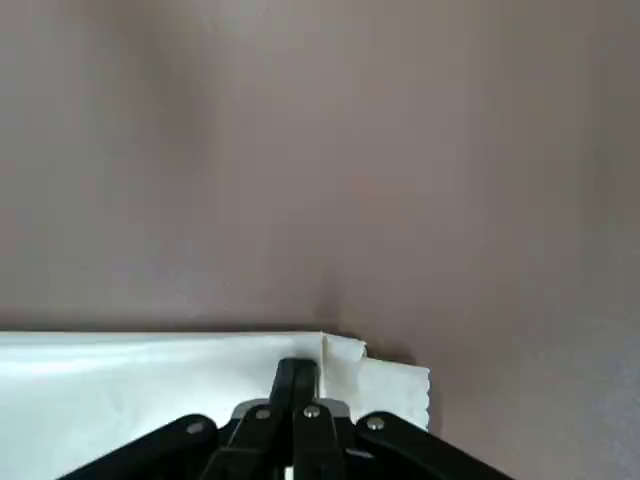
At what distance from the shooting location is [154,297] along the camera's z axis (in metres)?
0.168

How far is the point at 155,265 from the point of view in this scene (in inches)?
6.63

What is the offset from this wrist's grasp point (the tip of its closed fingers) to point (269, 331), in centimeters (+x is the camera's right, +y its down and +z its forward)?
(-1.3, -1.7, 0.6)

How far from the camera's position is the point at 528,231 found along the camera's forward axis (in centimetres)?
15.1

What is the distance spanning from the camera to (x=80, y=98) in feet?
0.576

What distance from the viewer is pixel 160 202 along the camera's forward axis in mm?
169

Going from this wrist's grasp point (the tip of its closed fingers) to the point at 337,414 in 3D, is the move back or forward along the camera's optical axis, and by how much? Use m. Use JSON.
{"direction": "back", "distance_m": 0.041}

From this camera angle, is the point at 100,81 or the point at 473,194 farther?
the point at 100,81

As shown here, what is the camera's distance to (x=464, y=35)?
15.8cm

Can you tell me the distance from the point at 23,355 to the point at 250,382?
10.0 centimetres

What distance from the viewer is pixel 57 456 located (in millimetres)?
166

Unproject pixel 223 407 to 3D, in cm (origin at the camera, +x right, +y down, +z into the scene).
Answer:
(-4.0, 6.8, 15.7)

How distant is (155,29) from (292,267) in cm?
12.4

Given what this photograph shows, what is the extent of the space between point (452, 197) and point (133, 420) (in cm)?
16.1

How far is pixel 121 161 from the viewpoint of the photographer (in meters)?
0.172

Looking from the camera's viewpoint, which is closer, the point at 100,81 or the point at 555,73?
the point at 555,73

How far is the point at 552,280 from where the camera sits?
0.487 ft

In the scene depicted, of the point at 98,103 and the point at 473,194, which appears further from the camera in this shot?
the point at 98,103

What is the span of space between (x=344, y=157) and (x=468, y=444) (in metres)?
0.124

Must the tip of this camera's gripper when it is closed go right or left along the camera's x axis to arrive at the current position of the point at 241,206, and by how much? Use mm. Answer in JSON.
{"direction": "left", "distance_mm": 25}

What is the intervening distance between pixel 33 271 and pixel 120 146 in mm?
70

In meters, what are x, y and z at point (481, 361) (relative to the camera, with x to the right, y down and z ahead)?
(0.062, 0.047, 0.150)

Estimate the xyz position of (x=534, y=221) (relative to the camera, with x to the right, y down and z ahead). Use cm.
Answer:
(8.3, -0.8, 15.0)

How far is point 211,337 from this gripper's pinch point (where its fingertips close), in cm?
4.0

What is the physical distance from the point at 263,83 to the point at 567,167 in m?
0.128
